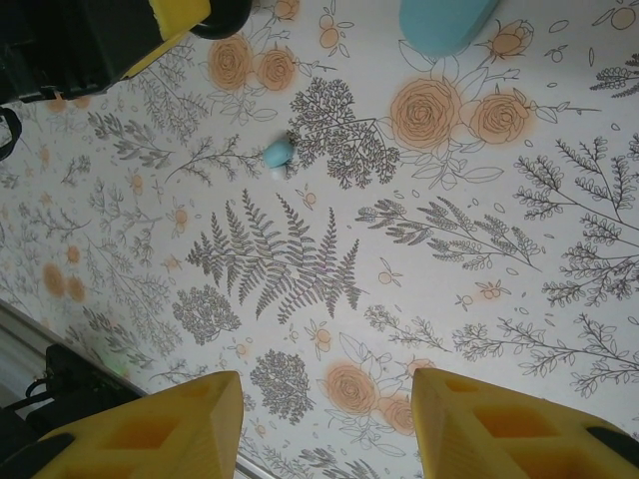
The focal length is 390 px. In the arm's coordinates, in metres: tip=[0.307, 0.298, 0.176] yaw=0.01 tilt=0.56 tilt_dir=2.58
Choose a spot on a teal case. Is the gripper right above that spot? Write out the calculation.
Teal case: at (444, 20)
Where the gripper would land: (447, 261)
Error right in the picture: about 0.000 m
Error up in the picture: about 0.127 m
Picture right, in the arm's axes = (cos(yaw), sin(yaw)) = (cos(0.01), sin(0.01)) = (1.000, 0.010)
Picture up, in the arm's axes = (-sin(yaw), cos(yaw)) = (-0.010, 1.000)
Move = error right * picture right + error up * picture up = 0.000 * (1.000, 0.010) + 0.127 * (-0.010, 1.000) = (-0.001, 0.127) m
Target = tip + move = (0.307, 0.298) + (-0.001, 0.127) = (0.306, 0.425) m
Distance to move = sqrt((-0.001)^2 + 0.127^2) = 0.127 m
Lined up (within 0.02 m)? 0.127 >= 0.02, so no
